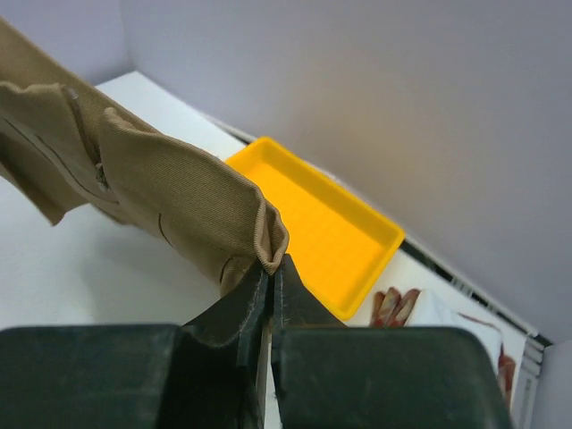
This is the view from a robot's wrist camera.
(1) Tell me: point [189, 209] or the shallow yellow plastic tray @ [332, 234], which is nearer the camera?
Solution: point [189, 209]
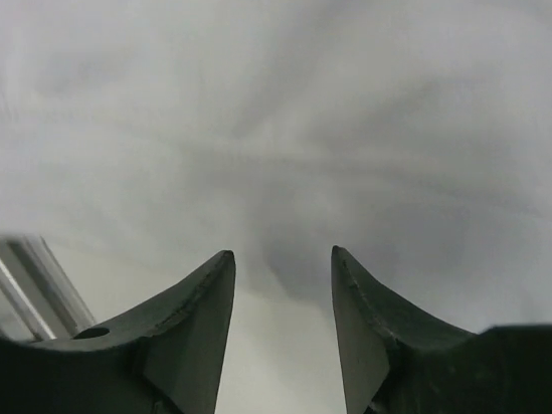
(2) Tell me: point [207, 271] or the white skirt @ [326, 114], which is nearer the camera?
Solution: point [207, 271]
